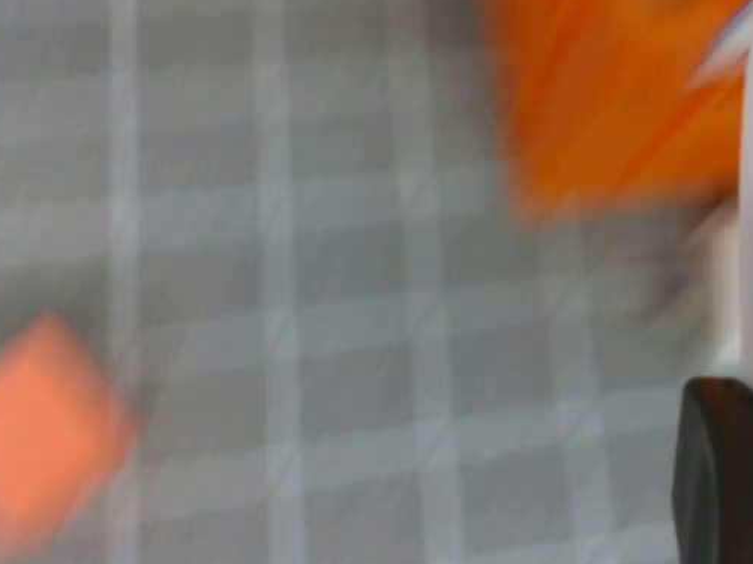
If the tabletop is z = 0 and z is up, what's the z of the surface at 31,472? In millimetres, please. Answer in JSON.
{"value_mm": 39}
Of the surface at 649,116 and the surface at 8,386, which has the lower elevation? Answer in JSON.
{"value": "surface at 8,386"}
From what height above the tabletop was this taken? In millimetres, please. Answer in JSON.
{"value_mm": 326}
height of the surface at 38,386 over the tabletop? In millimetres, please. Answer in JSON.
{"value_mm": 38}
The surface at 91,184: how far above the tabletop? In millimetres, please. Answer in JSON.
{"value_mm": 0}
